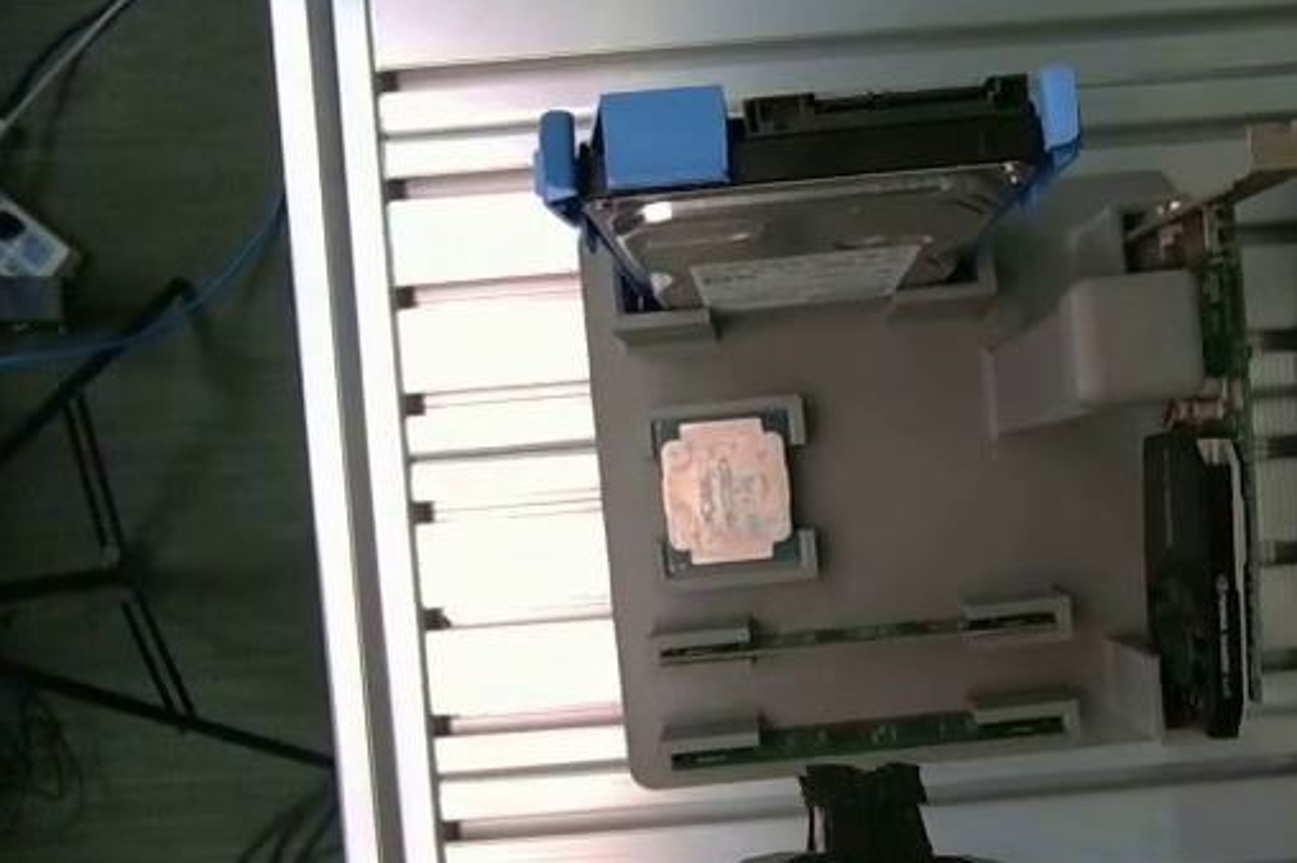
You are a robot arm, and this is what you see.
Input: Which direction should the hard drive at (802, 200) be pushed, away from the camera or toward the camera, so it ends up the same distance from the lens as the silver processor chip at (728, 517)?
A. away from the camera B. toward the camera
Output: A. away from the camera
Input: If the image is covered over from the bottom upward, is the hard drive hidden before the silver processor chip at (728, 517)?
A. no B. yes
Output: A. no
